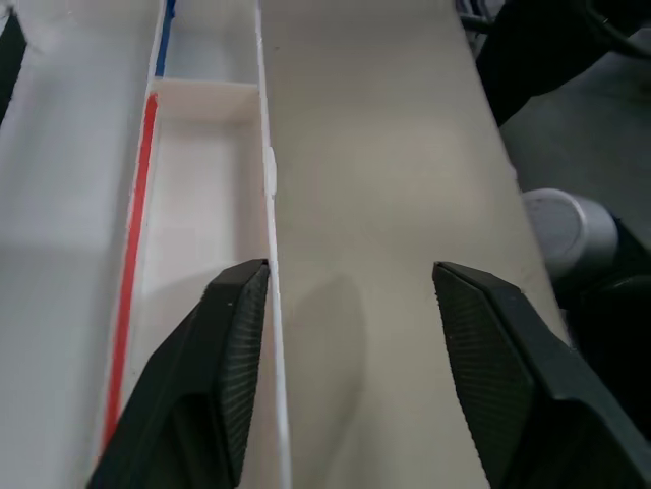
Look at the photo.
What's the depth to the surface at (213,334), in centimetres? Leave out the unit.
6.6

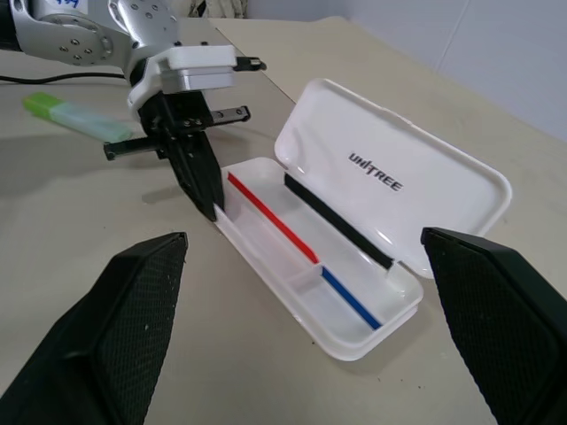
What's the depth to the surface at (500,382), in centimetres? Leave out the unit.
6.7

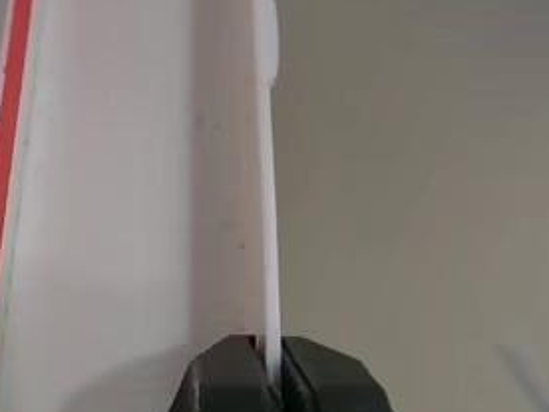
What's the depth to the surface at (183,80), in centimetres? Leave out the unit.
13.4

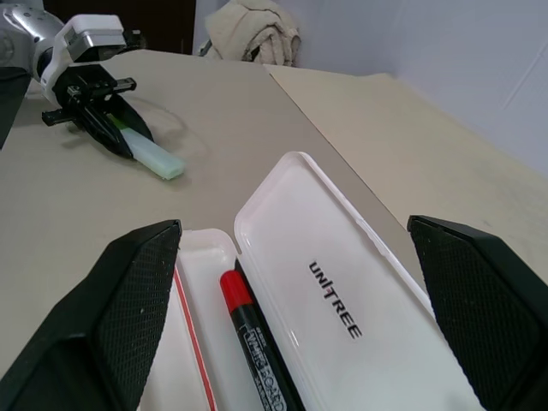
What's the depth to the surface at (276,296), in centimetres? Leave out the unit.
23.2

